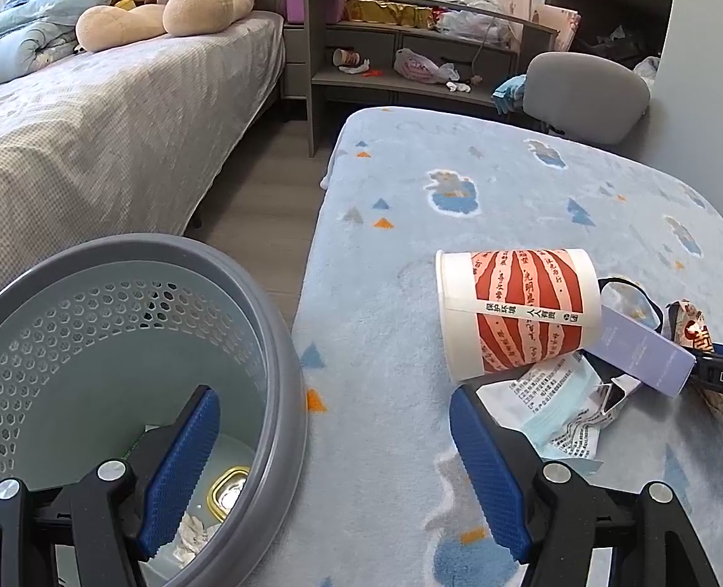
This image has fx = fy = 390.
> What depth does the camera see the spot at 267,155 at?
Close to 1.318 m.
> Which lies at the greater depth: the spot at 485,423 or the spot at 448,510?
Probably the spot at 448,510.
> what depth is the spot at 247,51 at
The depth is 0.996 m.
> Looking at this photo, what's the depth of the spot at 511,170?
0.422 m.
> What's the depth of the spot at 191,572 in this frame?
0.108 m, roughly.
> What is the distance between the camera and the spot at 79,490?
0.057 m from the camera.
